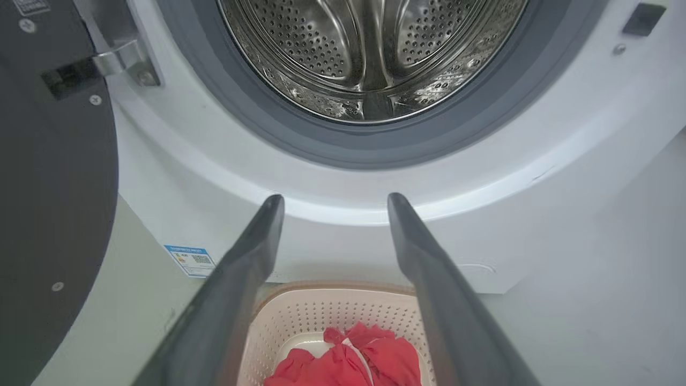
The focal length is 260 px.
Is the basket seen at column 332, row 316 or point column 151, row 147 the nearer one? Use a full sentence.
Of the basket seen at column 332, row 316 and point column 151, row 147, the lower depth value goes to point column 151, row 147.
Work out how far the basket seen at column 332, row 316 is from the red clothes seen at column 353, row 358. No need to be exact. Use a full sentence.
In the real scene, the basket seen at column 332, row 316 and the red clothes seen at column 353, row 358 are separated by 8 centimetres, point to point.
From where the camera is, is point column 271, row 180 the more distant one compared to the drum seen at column 370, row 53?
No.
Distance of the red clothes seen at column 353, row 358 from the lens? No need to be exact. Use a full sentence.
From the viewpoint of this photo, the red clothes seen at column 353, row 358 is 36 centimetres away.
From the camera, how far is point column 469, row 200? No need to be exact. Use a full sentence.
Point column 469, row 200 has a depth from the camera of 32 centimetres.
